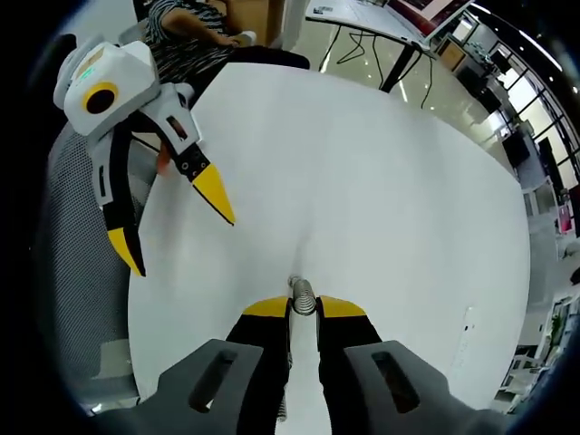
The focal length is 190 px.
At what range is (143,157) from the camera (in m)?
0.208

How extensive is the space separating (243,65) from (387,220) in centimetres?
42.0

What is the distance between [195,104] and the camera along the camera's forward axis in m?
0.272

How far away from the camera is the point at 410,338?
0.667ft

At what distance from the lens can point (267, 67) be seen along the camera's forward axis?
32.0cm

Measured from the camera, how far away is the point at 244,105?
27.9 centimetres

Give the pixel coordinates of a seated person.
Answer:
[191, 22]

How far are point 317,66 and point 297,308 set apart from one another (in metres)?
2.064

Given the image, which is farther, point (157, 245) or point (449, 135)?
point (449, 135)

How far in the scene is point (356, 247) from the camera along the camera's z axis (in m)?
0.233

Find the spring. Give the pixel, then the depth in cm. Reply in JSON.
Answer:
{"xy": [301, 295], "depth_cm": 12.4}

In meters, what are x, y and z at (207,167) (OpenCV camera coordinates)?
(-0.066, -0.035, 0.128)

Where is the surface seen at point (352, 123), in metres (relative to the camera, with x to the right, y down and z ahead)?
(0.093, -0.155, 0.294)

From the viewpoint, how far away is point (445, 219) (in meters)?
0.267

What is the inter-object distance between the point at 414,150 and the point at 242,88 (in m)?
0.343

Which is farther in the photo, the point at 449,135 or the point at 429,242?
the point at 449,135

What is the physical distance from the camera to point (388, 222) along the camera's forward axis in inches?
9.81

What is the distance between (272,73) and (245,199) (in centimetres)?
28.0

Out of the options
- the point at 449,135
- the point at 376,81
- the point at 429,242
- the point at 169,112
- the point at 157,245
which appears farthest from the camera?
the point at 376,81
